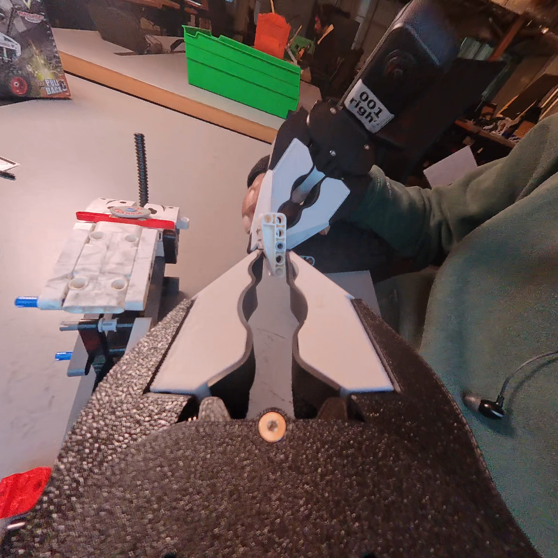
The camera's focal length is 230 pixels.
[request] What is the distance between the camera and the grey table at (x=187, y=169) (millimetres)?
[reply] Approximately 380 millimetres.
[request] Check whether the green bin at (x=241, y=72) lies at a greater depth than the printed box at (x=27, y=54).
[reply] Yes.
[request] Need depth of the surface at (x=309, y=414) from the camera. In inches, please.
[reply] Approximately 7.0 inches.
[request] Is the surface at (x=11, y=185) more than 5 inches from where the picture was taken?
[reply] Yes.
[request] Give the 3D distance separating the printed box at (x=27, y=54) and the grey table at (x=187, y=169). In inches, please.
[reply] Approximately 11.4 inches.
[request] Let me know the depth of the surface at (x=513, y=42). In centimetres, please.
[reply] Approximately 427.7 centimetres.
